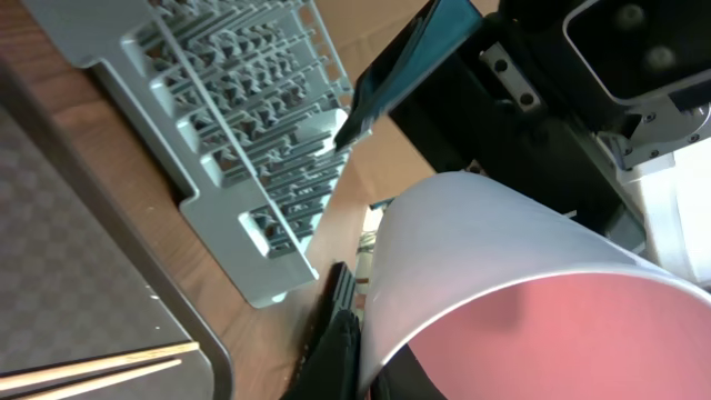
Using depth, how far is the surface at <400, 267> from the surface at <613, 27>?
a. 20.7 centimeters b. 7.3 centimeters c. 34.9 centimeters d. 12.3 centimeters
-> d. 12.3 centimeters
What's the range from the camera to the surface at <54, 50>?
a. 31.3 centimeters b. 66.4 centimeters
-> a. 31.3 centimeters
Estimate the distance between the camera and the surface at <201, 133>.
a. 61.2 centimeters b. 35.0 centimeters
-> b. 35.0 centimeters
Estimate how far from the lens the surface at <60, 169> is.
a. 6.1 centimeters b. 28.7 centimeters c. 2.8 centimeters d. 13.2 centimeters
-> b. 28.7 centimeters
